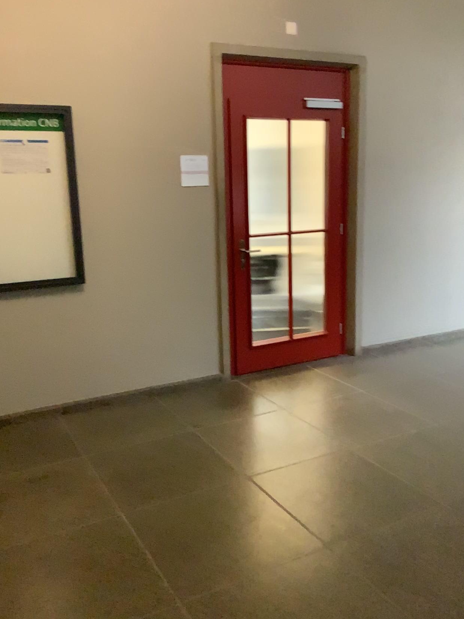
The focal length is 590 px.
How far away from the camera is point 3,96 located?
3554 mm

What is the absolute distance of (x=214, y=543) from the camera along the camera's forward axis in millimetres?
2567

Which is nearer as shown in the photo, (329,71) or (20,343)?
(20,343)

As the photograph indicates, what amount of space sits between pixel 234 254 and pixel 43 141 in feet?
5.11

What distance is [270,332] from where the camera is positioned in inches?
194

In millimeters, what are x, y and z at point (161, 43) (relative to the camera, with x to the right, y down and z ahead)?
(-475, -1786, 3936)

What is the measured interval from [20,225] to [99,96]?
976 millimetres

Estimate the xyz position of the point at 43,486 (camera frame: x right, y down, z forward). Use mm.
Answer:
(-956, 898, 3059)

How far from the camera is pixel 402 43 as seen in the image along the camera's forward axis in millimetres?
4814

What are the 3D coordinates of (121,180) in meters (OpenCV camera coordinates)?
(-0.74, -0.87, 3.99)

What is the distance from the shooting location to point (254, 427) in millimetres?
3739

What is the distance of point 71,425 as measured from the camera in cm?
382

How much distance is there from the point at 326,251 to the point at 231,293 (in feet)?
3.15

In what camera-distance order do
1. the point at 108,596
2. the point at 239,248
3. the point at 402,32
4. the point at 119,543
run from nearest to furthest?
the point at 108,596
the point at 119,543
the point at 239,248
the point at 402,32

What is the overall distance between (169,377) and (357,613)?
8.25 feet

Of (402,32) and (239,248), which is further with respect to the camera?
(402,32)

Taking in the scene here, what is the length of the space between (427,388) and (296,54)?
8.77 ft

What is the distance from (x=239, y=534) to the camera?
8.60 ft

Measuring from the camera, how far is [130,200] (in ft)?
13.3

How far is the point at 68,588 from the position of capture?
91.1 inches

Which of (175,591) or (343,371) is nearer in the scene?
(175,591)

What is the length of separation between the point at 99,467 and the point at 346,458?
135cm

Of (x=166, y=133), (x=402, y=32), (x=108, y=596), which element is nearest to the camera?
(x=108, y=596)
